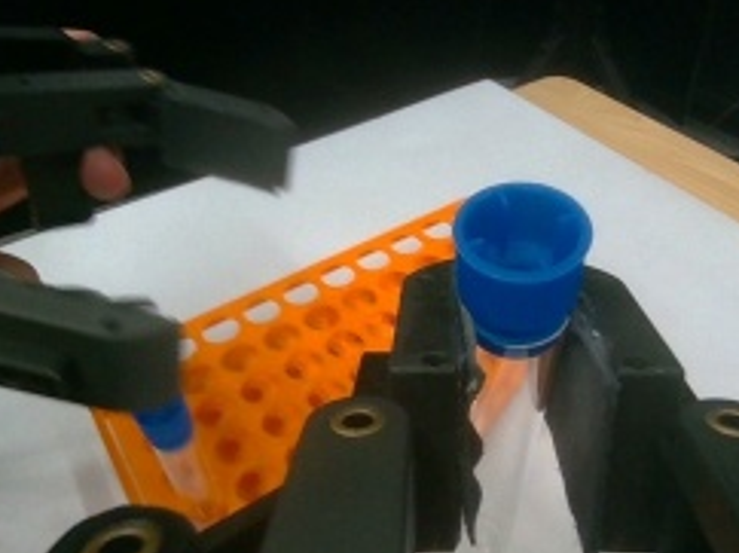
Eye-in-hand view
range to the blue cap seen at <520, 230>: 7.1 centimetres
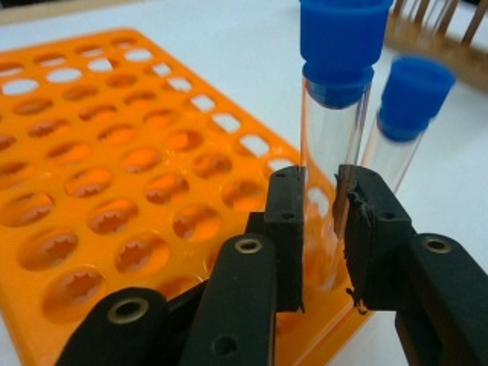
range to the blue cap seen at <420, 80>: 7.4 centimetres
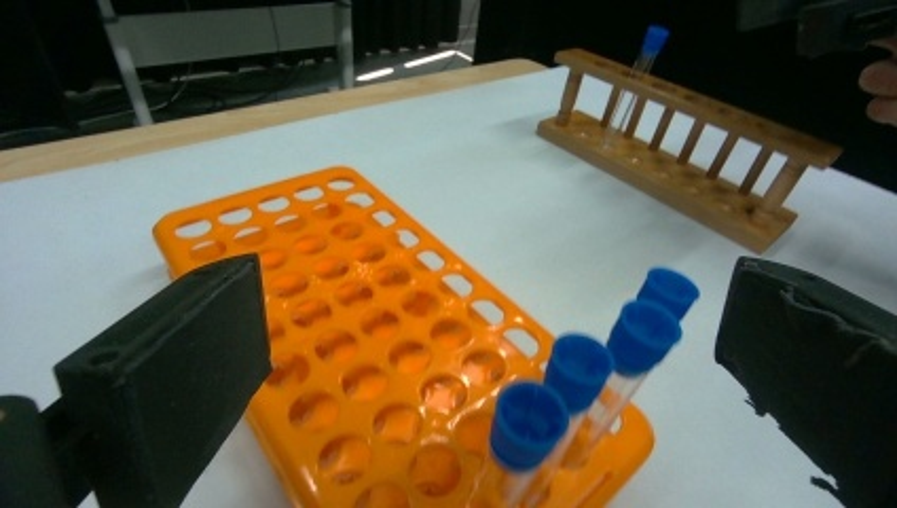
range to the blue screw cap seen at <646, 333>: 12.5 centimetres
